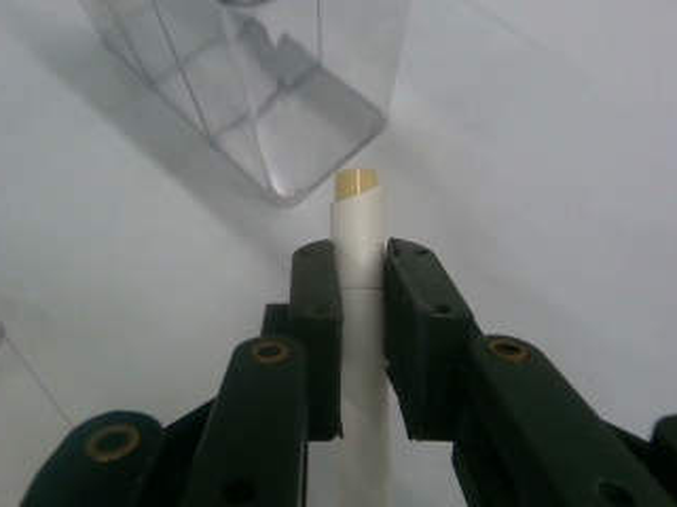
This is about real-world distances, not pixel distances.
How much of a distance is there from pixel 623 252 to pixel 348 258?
12.1 centimetres

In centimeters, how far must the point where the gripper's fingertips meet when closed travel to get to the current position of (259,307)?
5.3

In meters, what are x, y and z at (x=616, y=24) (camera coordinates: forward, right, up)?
(0.205, 0.121, 0.100)

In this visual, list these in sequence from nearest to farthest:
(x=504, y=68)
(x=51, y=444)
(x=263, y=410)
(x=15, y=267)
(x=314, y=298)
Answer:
(x=263, y=410), (x=314, y=298), (x=51, y=444), (x=15, y=267), (x=504, y=68)

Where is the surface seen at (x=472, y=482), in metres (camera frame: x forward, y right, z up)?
(0.069, 0.020, -0.034)

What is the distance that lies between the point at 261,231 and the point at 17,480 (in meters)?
0.108

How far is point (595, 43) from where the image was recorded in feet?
0.657

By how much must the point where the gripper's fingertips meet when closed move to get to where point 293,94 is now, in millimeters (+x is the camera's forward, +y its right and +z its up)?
(7, -16, 48)

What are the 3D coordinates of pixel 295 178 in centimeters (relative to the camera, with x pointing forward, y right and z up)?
(16.0, -1.5, 2.6)

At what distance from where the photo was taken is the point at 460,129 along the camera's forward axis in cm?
18.3

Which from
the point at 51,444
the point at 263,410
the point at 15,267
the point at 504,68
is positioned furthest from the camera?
the point at 504,68

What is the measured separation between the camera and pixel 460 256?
0.533ft

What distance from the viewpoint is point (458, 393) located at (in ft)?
0.248

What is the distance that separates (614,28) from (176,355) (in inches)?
8.82

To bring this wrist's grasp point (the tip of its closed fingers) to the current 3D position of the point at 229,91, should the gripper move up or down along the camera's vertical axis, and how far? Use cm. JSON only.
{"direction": "up", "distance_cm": 5.0}

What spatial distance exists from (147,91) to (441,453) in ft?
0.581

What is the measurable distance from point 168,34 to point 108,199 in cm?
7.2

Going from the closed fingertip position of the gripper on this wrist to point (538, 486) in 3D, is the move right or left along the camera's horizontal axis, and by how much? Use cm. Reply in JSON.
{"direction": "right", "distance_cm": 1.7}

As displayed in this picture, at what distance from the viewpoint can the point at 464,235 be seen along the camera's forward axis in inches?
6.51

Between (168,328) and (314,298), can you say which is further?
(168,328)

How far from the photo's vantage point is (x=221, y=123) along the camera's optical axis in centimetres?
14.9

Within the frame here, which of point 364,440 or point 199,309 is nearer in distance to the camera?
point 364,440

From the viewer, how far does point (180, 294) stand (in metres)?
0.156

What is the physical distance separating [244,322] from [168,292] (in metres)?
0.029

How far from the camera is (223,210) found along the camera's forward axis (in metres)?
0.168

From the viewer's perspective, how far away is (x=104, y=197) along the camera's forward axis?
0.170 m

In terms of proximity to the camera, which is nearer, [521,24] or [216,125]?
[216,125]
